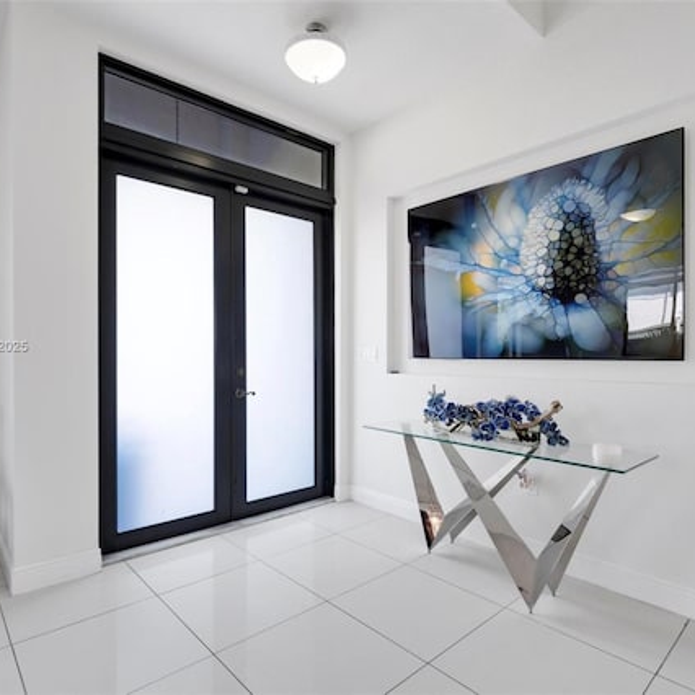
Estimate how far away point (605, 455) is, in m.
2.19
